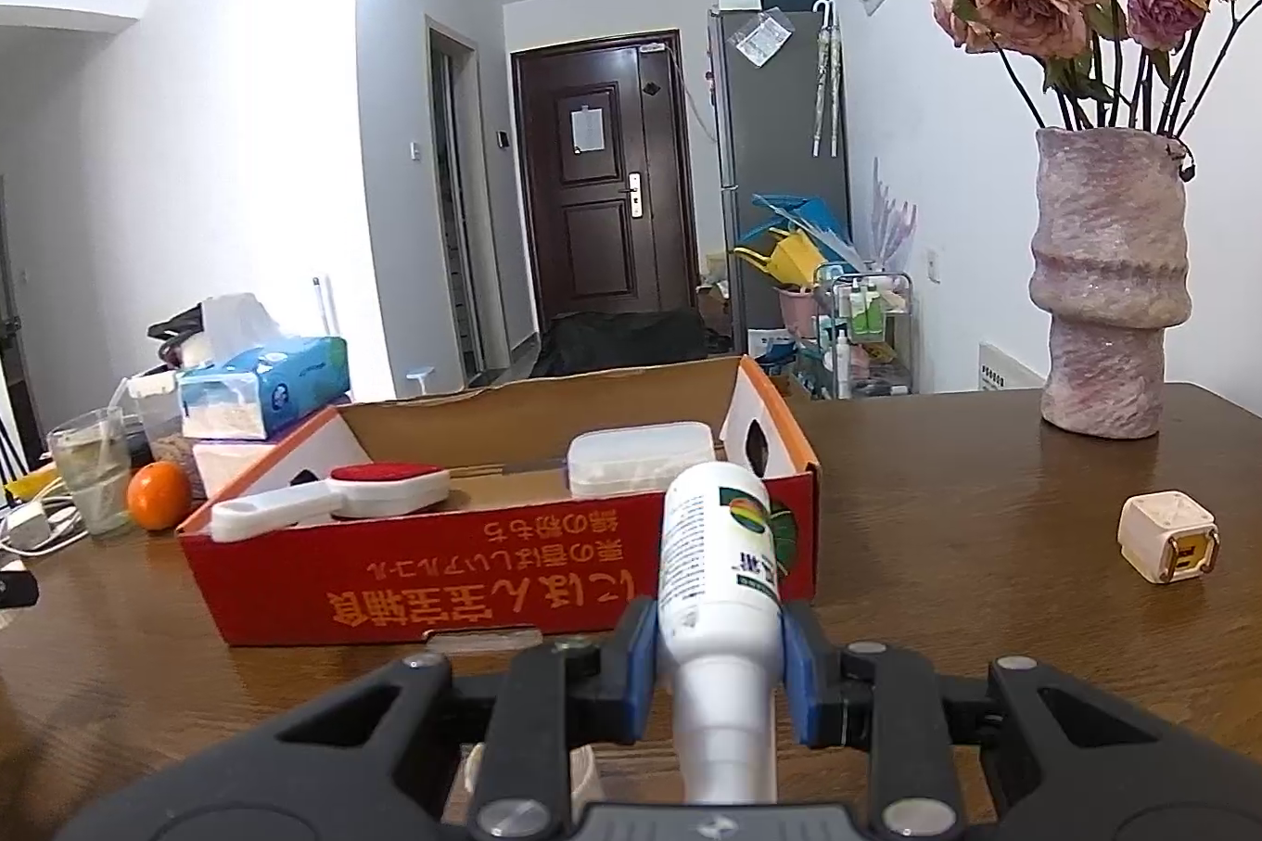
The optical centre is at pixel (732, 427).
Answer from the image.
### Give the white bottle's coordinates in the camera frame, in centimeters, with axes x right, y down, z forward.
-0.1, 2.6, 13.0

